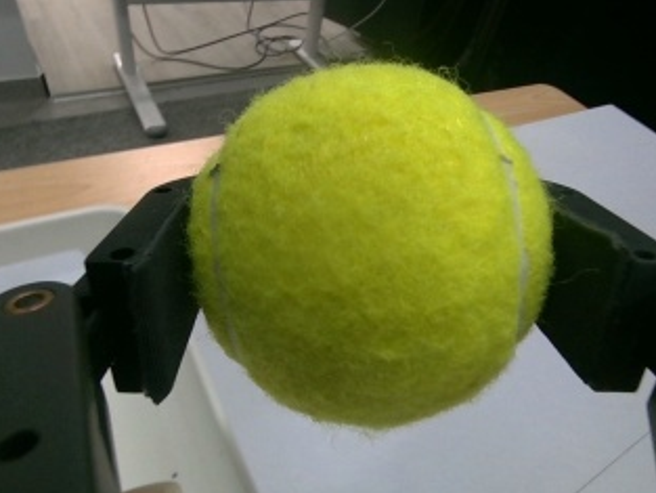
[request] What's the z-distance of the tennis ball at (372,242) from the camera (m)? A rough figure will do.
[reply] 0.07 meters
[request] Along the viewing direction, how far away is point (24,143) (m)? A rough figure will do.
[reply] 1.38 meters
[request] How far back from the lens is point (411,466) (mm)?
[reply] 243 millimeters
